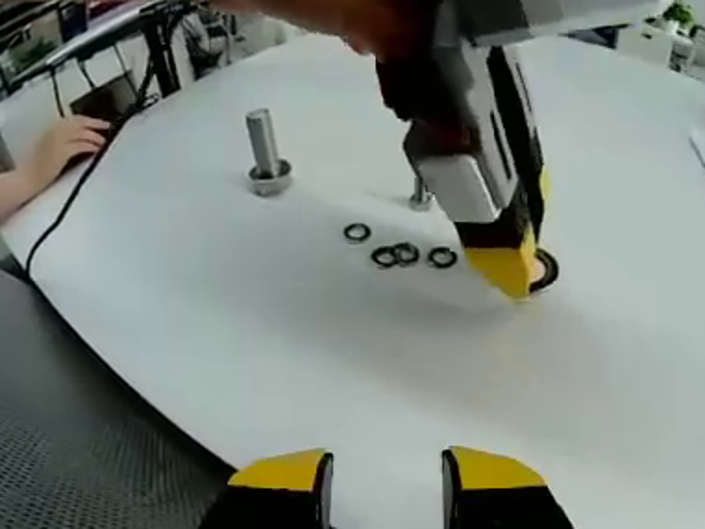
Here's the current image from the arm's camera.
less depth (the surface at (121, 80) vs the surface at (156, 356)) ... surface at (156, 356)
camera-to-surface at (265, 341) distance (cm) ... 20.8
est. distance the surface at (104, 479) to the surface at (121, 80) (cm) ... 222.0
depth at the surface at (413, 394) (cm) ... 17.6
the surface at (363, 448) depth (from camera) (cm) ... 15.9
